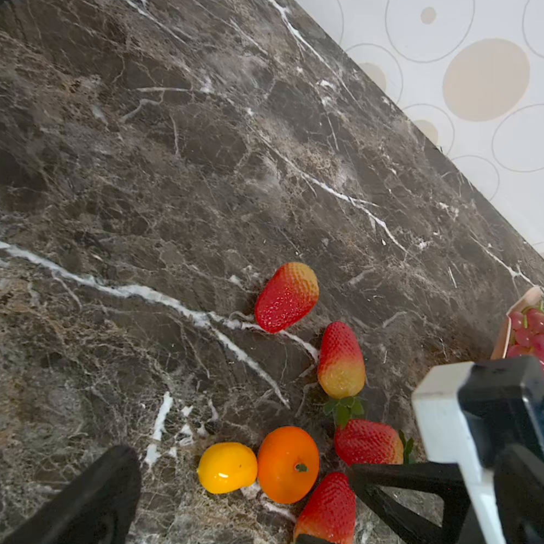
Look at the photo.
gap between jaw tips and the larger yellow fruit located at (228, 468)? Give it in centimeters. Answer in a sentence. From the fingertips, the distance to the larger yellow fruit located at (228, 468) comes to 15.4 centimetres.
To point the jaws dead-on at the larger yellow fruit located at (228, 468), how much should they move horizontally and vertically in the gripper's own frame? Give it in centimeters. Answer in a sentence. Aligning the claw with the larger yellow fruit located at (228, 468) in the tool frame takes 5.2 centimetres to the left and 11.9 centimetres down.
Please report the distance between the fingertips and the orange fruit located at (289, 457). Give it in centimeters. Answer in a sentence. The gap between the jaw tips and the orange fruit located at (289, 457) is about 16.2 centimetres.
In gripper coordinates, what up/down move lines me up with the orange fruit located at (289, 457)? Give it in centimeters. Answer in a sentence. For the arm to point straight at the orange fruit located at (289, 457), its up/down shift in the gripper frame is 12.8 centimetres down.
